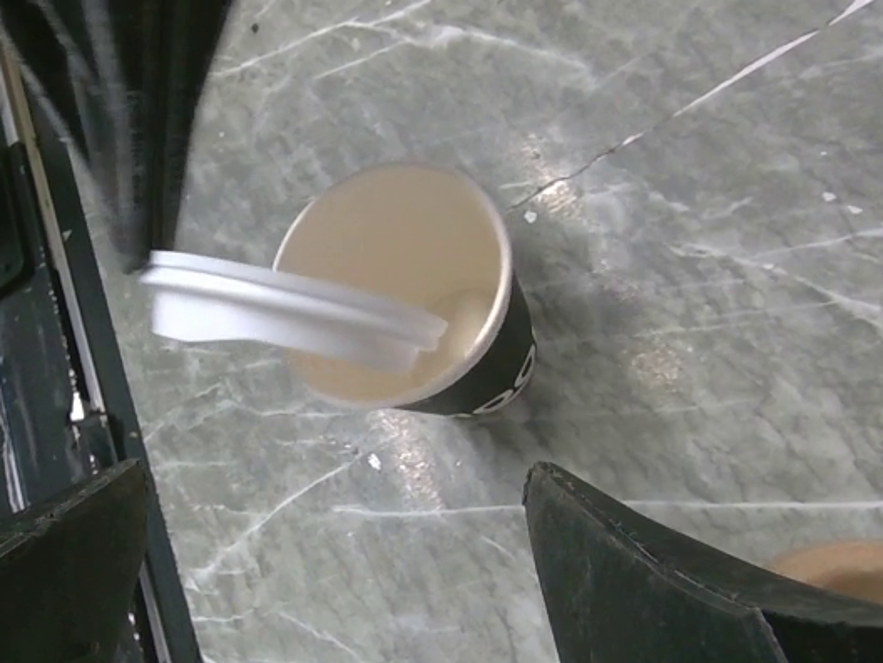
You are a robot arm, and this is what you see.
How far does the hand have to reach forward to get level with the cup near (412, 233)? 10.9 centimetres
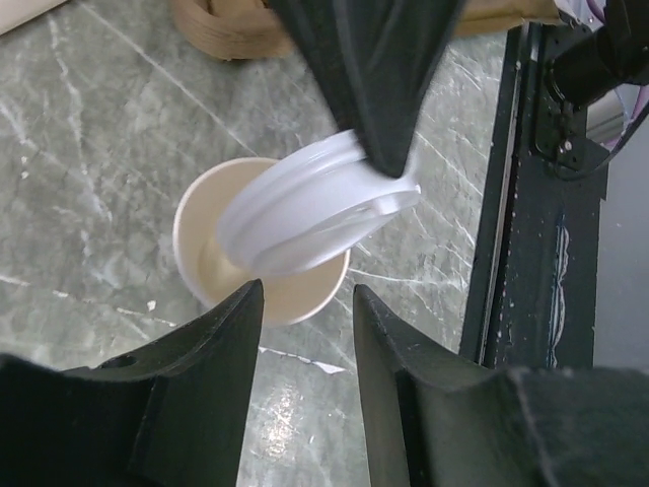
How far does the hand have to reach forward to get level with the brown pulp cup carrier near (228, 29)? 19.2 centimetres
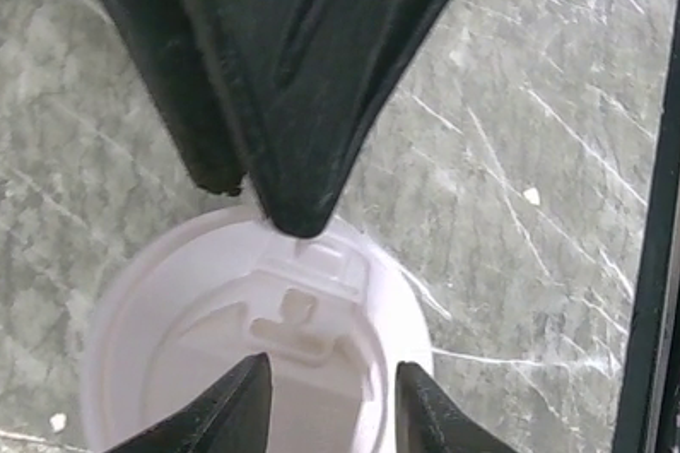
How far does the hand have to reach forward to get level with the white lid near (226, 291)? 3.0 centimetres
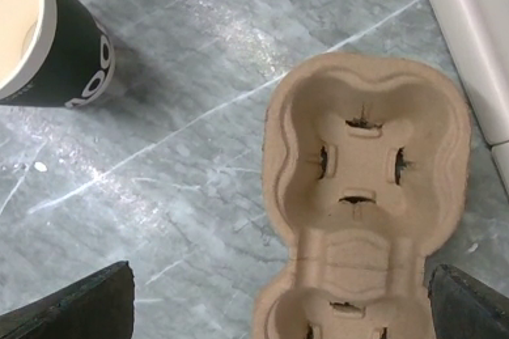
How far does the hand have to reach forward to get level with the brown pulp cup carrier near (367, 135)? 14.6 centimetres
